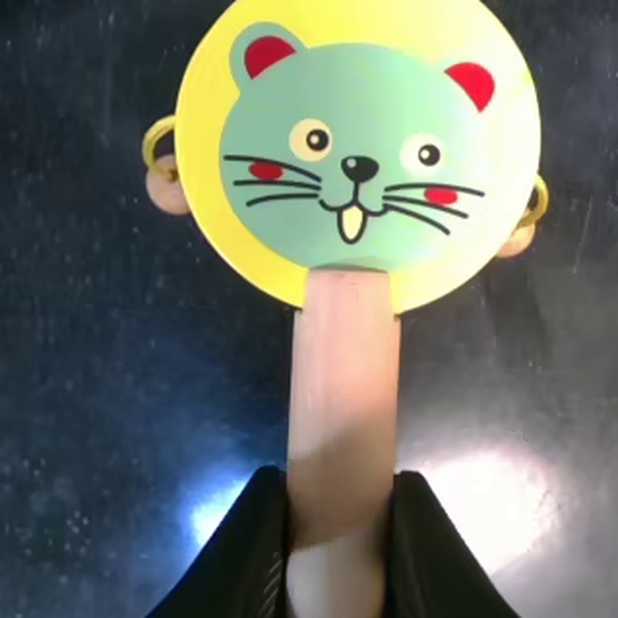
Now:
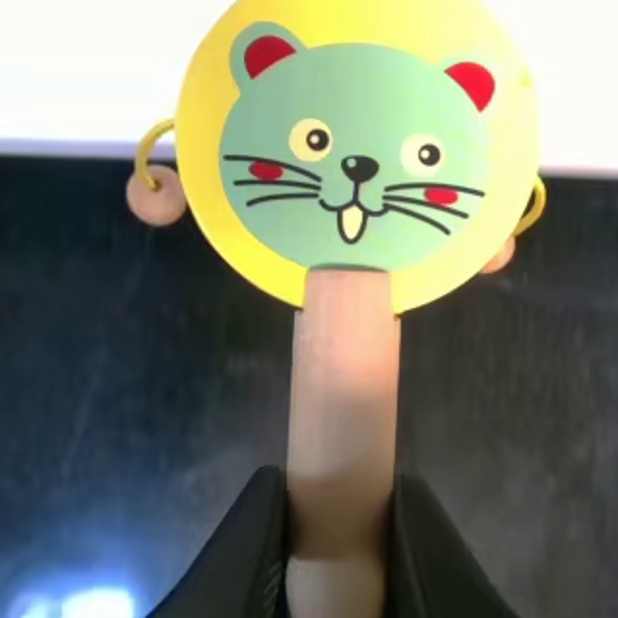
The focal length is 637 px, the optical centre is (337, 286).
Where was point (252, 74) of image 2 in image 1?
moved
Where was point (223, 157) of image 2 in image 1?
moved
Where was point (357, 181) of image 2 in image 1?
moved
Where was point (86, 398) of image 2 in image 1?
[99, 64]
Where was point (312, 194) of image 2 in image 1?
moved
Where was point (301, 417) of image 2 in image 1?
moved
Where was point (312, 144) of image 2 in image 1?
moved
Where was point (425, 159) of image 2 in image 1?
moved
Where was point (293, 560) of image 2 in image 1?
moved
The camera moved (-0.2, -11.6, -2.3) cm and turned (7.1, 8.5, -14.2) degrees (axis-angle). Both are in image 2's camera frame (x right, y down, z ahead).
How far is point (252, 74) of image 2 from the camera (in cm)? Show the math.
Match in image 1: it moved, so can't triangulate
Depth ≈ 8.4 cm
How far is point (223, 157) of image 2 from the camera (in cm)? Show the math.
Match in image 1: it moved, so can't triangulate
Depth ≈ 8.6 cm
